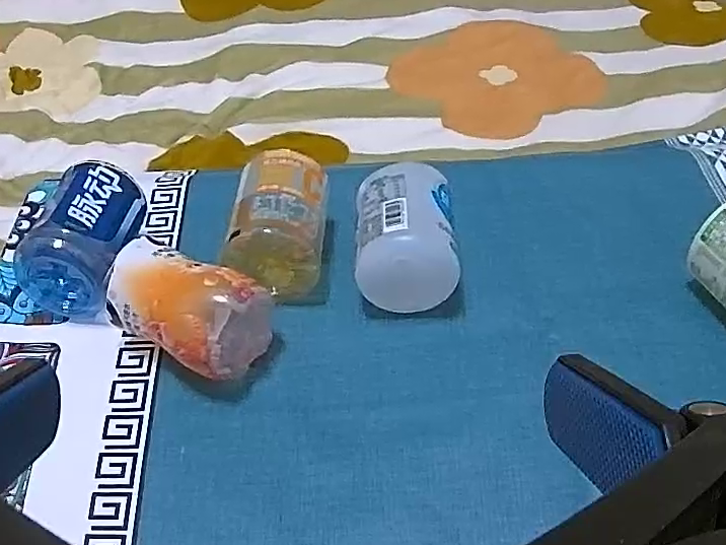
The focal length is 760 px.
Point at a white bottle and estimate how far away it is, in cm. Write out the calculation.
Location: (409, 269)
Endpoints: (407, 162), (407, 313)
Size in the image = 313 - 162 = 151 px
Real size ≈ 8.9 cm
Distance from the camera = focal length · real size / size in the image = 760 · 8.9 / 151 = 44.8 cm
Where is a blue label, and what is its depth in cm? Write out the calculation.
Location: (99, 200)
Endpoints: (58, 187), (144, 217)
Size in the image = √((144 - 58)² + (217 - 187)²) = 91 px
Real size ≈ 5.9 cm
Distance from the camera = focal length · real size / size in the image = 760 · 5.9 / 91 = 49.3 cm
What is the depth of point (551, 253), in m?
0.467
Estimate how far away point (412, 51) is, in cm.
103.1
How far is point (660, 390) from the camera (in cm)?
37.5
